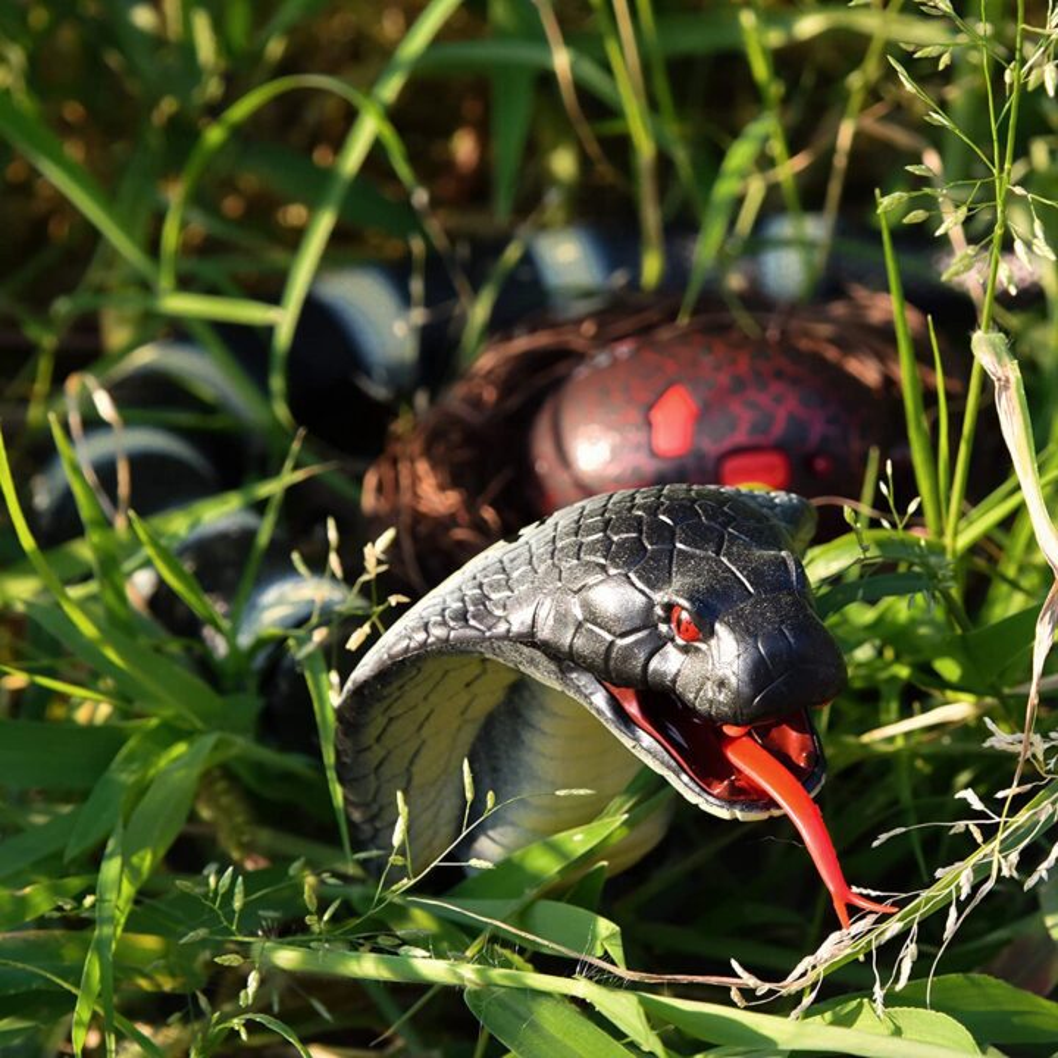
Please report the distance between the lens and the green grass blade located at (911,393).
41.2 cm
